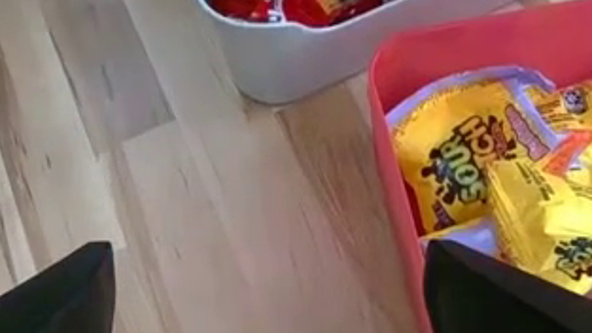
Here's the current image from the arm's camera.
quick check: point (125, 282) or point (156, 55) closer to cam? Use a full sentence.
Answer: Between point (125, 282) and point (156, 55), the one that comes first in depth is point (125, 282).
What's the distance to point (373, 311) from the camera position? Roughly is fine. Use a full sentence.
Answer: The camera is separated from point (373, 311) by 265 millimeters.
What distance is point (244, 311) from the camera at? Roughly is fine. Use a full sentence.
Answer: The range from the camera to point (244, 311) is 266 millimeters.
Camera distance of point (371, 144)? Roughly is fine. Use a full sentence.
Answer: Relative to the camera, point (371, 144) sits at a depth of 292 millimeters.
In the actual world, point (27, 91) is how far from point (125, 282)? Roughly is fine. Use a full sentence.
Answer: The distance separating point (27, 91) and point (125, 282) is roughly 117 millimeters.
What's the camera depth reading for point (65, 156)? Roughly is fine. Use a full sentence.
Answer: From the lens, point (65, 156) is about 293 millimeters away.
